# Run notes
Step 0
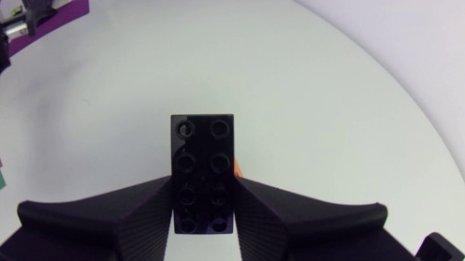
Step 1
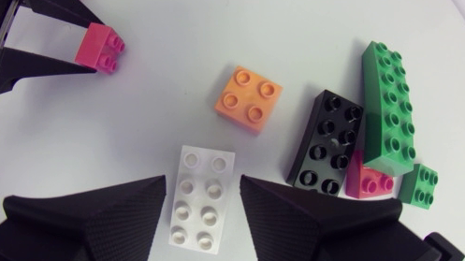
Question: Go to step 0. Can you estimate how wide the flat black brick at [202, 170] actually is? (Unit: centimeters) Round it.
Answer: 3 cm

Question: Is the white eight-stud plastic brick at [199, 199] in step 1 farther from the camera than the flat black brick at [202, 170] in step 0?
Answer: Yes

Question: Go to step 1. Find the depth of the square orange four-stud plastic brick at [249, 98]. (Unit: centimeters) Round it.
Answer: 12 cm

